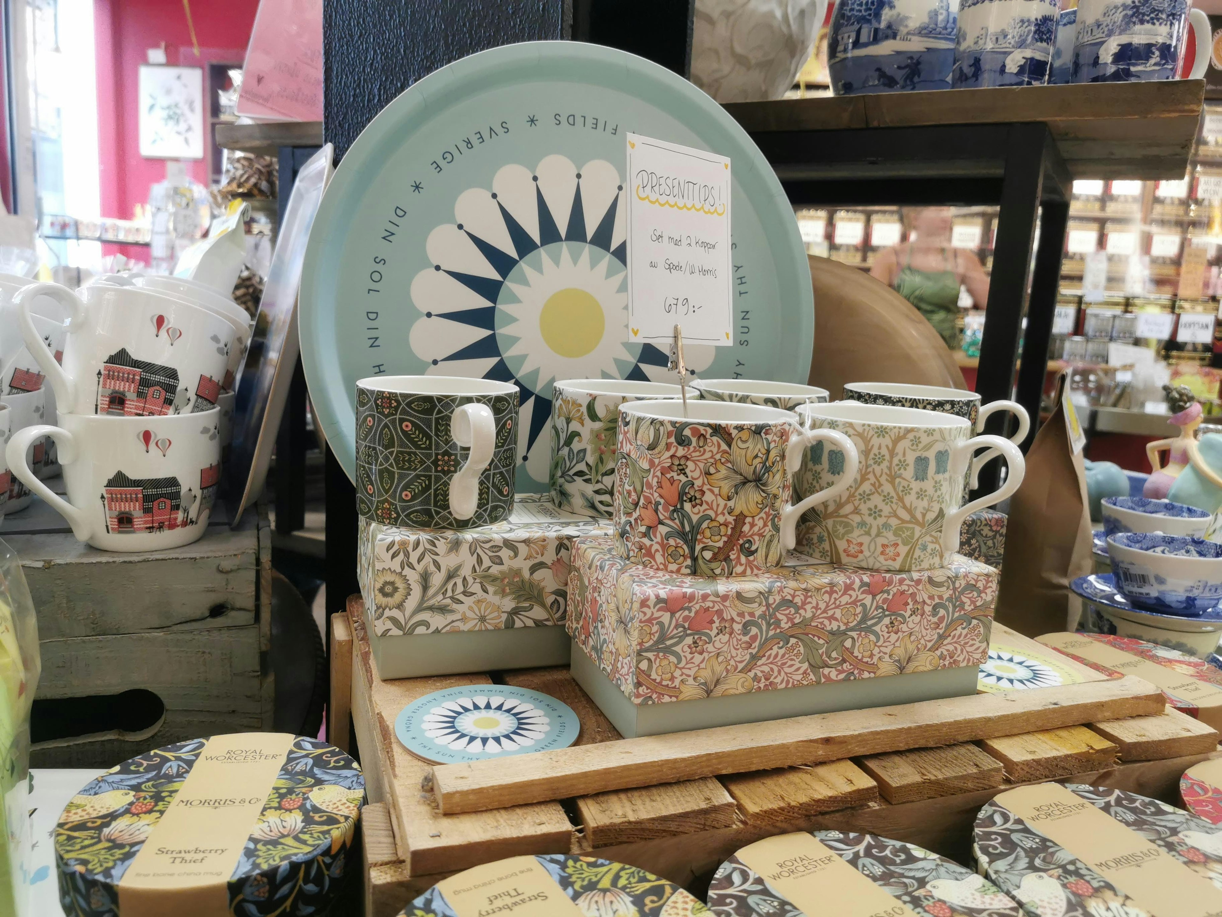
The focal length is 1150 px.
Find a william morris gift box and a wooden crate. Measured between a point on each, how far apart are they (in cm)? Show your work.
William morris gift box: at (770, 640), depth ≈ 55.7 cm
Wooden crate: at (152, 634), depth ≈ 67.3 cm
Offset across the image ≈ 34.6 cm
Depth offset = 67.3 - 55.7 = 11.6 cm
Straight-line distance = √(offset across the image² + depth offset²) = √(34.6² + 11.6²) = 36.5 cm
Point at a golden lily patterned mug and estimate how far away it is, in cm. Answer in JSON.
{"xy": [712, 484], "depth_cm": 54.7}
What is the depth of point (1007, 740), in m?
0.597
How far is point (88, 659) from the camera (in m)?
0.666
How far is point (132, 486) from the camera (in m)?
0.669
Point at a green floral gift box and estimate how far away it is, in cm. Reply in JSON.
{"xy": [471, 592], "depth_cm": 60.7}
